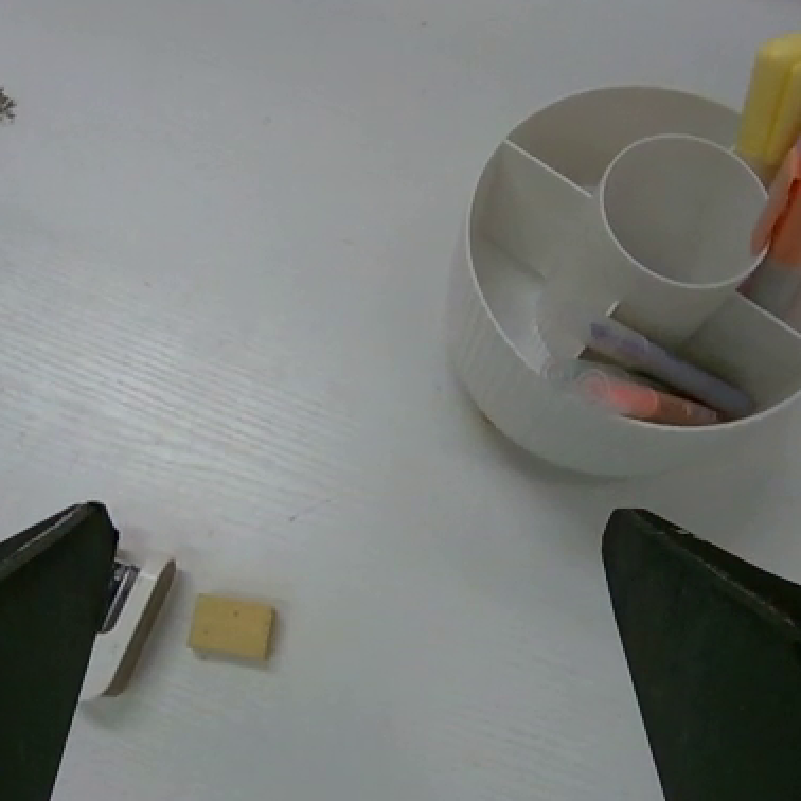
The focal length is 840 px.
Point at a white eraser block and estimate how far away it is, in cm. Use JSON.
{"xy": [132, 626], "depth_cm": 32.7}
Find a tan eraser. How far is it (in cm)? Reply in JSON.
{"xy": [229, 630], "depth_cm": 34.1}
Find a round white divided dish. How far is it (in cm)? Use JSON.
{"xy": [530, 414], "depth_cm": 31.6}
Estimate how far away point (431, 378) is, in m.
0.39
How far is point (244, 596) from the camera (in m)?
0.36
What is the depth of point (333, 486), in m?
0.37
